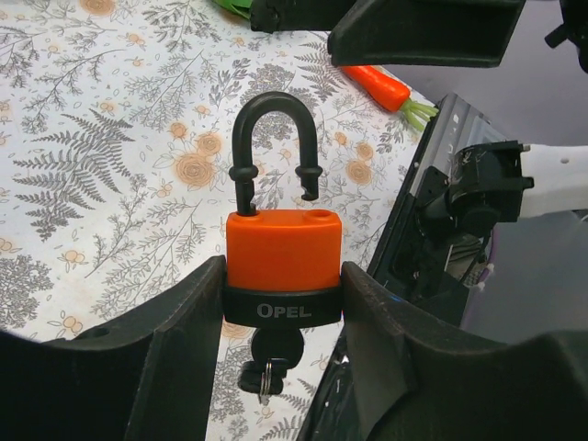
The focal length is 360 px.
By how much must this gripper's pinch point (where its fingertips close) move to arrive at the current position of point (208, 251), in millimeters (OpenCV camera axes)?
(-81, 11, 229)

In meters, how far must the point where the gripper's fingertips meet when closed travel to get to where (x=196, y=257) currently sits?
0.24

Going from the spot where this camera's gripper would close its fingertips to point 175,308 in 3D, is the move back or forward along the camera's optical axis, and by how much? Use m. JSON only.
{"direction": "back", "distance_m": 0.058}

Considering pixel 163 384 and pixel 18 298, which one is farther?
pixel 18 298

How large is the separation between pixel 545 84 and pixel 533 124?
7.6 cm

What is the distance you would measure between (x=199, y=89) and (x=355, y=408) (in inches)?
16.27

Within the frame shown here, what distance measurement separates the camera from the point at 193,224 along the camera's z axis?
0.39m

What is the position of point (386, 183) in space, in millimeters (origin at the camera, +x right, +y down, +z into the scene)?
(139, -57, 504)

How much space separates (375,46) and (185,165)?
0.31 m

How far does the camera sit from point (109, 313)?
32.4 centimetres

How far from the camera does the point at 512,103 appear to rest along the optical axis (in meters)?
0.61

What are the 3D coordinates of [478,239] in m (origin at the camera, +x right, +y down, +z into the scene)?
(0.275, 0.022, 0.514)

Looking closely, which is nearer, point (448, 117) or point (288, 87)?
point (288, 87)

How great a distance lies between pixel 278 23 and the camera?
17.4 cm

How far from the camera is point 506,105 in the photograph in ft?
2.01

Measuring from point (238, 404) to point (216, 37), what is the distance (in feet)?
1.53

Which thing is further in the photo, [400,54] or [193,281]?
[400,54]

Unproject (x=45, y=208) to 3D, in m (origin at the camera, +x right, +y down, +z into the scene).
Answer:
(-0.231, -0.015, 0.341)

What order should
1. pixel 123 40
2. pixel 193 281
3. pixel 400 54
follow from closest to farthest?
pixel 193 281, pixel 400 54, pixel 123 40

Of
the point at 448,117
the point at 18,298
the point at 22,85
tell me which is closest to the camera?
the point at 18,298

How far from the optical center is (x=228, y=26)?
52.2 centimetres

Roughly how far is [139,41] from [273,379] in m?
0.47

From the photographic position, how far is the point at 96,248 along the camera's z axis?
1.124 feet

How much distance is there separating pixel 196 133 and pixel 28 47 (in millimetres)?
206

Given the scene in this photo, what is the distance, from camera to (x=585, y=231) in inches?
24.41

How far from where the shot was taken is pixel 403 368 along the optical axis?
64 millimetres

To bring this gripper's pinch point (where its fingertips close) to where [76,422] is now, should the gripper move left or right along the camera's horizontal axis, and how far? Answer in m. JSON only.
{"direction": "left", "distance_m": 0.027}
